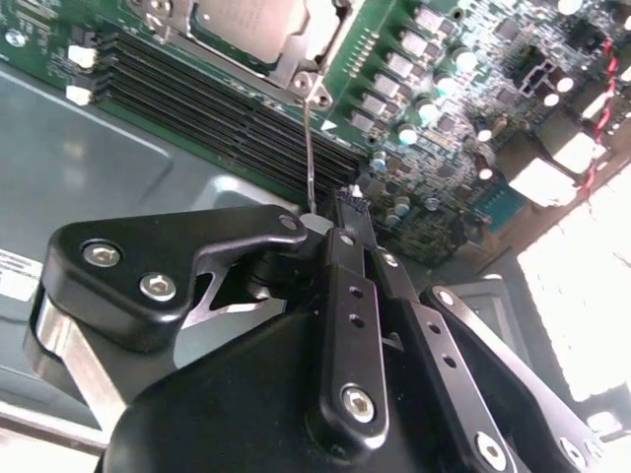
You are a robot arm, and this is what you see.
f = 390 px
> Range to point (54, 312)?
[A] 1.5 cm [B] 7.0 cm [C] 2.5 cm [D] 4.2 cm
[B]
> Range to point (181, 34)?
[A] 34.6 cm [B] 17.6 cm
[B]
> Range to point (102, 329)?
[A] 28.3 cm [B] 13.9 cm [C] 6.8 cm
[C]
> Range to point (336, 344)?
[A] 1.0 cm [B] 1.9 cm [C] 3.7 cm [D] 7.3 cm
[D]
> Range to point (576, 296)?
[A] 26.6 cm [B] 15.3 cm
[B]
